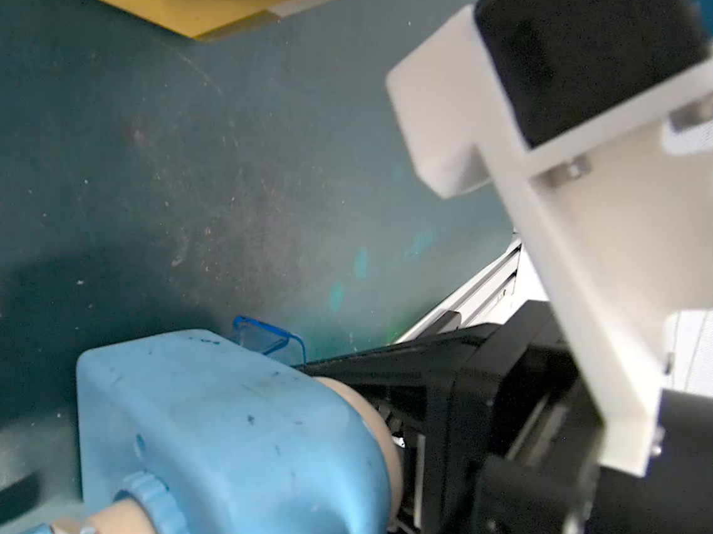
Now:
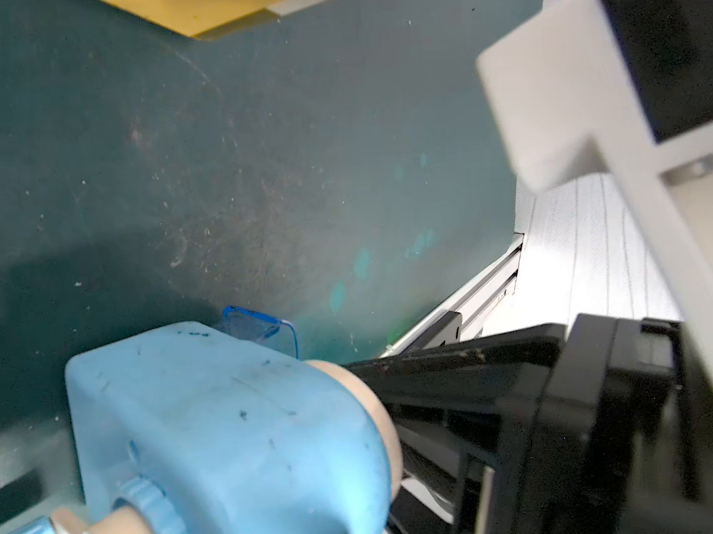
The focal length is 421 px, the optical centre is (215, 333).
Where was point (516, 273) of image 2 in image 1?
[515, 272]
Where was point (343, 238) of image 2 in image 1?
[342, 237]
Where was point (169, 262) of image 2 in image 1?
[170, 261]
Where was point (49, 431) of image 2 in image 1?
[52, 427]
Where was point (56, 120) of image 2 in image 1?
[59, 120]
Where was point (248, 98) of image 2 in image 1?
[249, 98]
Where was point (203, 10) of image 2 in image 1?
[205, 12]
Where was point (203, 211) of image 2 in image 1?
[204, 210]
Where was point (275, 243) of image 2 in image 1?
[275, 242]
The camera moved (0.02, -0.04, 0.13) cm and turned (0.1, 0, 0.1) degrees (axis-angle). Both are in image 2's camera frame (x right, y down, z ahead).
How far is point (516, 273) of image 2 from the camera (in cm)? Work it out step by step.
Match in image 1: (515, 272)
Lens distortion: small
With the camera's turn undone = (515, 272) rotated by (-0.1, 0, -0.1) degrees = (515, 272)
Parallax in x = 515 - 516 = -1 px, too small to triangulate
Depth by eye ≈ 46.8 cm
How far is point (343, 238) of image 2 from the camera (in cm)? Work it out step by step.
Match in image 1: (342, 237)
Lens distortion: small
With the camera's turn undone = (342, 237) rotated by (-0.1, 0, -0.1) degrees = (342, 238)
Parallax in x = 342 - 343 = -1 px, too small to triangulate
Depth by eye ≈ 21.3 cm
